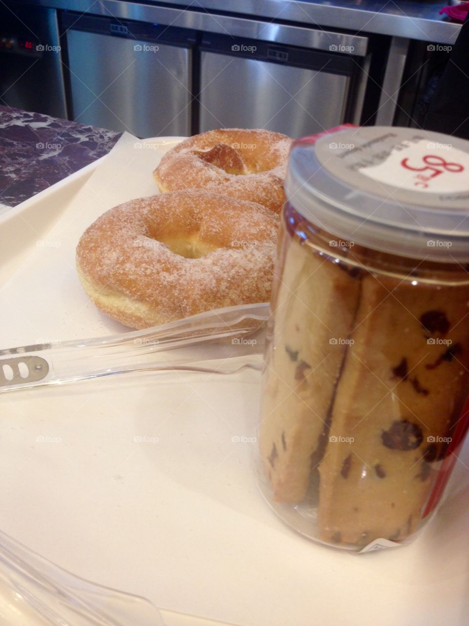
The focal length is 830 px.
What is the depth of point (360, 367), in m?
0.267
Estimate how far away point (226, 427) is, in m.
0.365
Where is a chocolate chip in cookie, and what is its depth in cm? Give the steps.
Position in the image: (402, 435)
Endpoints: (381, 437), (422, 434)
Size in the image = √((422 - 381)² + (437 - 434)²) = 41 px
True size ≈ 1.4 cm
Distance from the camera = focal length · true size / size in the image = 830 · 1.4 / 41 = 28.3 cm
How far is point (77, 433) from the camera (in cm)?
35.5
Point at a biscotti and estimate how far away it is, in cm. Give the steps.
Position in the image: (305, 366)
Endpoints: (284, 501), (321, 255)
Size in the image = √((321 - 284)² + (501 - 255)²) = 249 px
True size ≈ 8.5 cm
Distance from the camera = focal length · true size / size in the image = 830 · 8.5 / 249 = 28.3 cm
